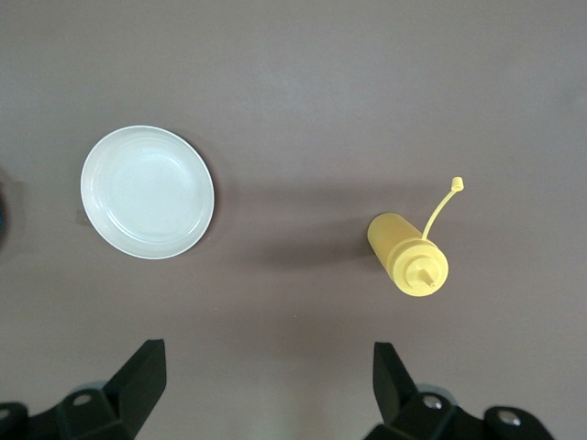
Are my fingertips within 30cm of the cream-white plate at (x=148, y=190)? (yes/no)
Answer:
no
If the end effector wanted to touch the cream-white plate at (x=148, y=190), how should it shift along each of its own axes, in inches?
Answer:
The gripper should go 8.2in left, 2.5in up and 15.1in forward.
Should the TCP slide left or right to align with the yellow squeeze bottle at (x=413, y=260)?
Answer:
Right for the yellow squeeze bottle at (x=413, y=260).
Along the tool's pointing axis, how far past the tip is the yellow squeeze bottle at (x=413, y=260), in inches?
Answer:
8.6in.
